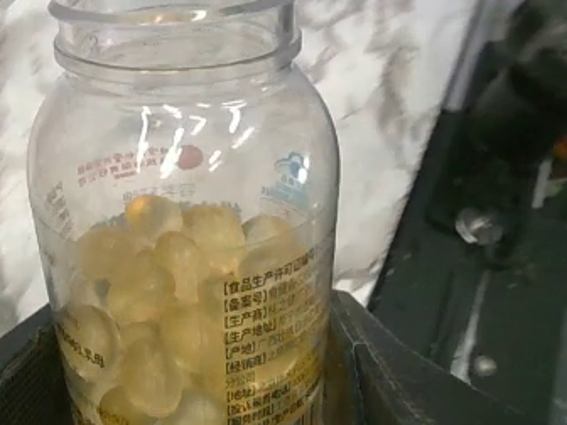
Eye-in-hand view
Relative to the camera, point (46,21) sits at a depth of 17.8 inches.
From the lens, point (302,376) is about 4.6 inches away.
Going straight from point (161,368) to point (4,203) covers 12.2 inches.
Along the viewing axis, point (539,316) lies beyond point (161,368) by 13.2 inches.
Seen from the camera, point (171,270) lies at a depth of 3.8 inches.
Between point (171,270) and point (539,316), the distance is 15.4 inches.
